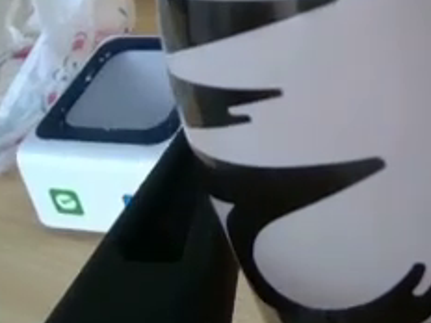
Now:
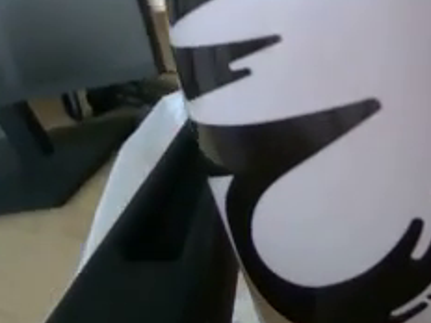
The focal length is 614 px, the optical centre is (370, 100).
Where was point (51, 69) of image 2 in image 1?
out of view
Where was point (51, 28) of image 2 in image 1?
out of view
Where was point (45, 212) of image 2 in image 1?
out of view
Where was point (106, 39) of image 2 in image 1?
out of view
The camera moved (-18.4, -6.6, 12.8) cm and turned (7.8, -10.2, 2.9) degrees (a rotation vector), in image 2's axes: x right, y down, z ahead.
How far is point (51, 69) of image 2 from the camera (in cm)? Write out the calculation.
Same point in image 1: out of view, so can't triangulate
Depth: about 66.4 cm
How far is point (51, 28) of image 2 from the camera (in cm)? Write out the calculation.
Same point in image 1: out of view, so can't triangulate
Depth: about 65.1 cm
